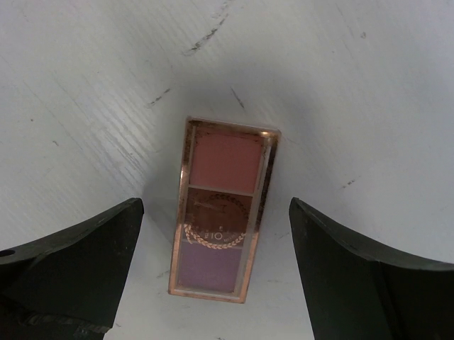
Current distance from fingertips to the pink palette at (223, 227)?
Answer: 1.4cm
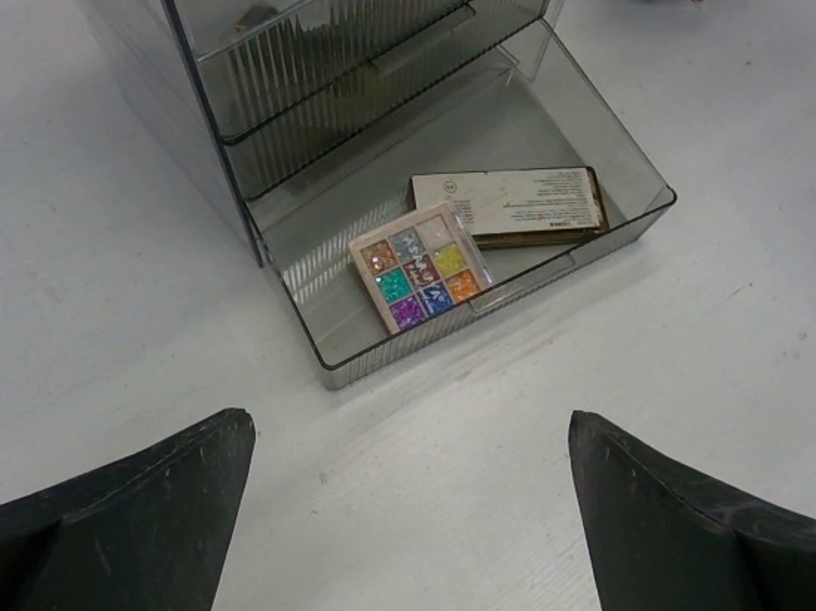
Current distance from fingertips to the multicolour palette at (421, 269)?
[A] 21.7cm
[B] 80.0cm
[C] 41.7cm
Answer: [A] 21.7cm
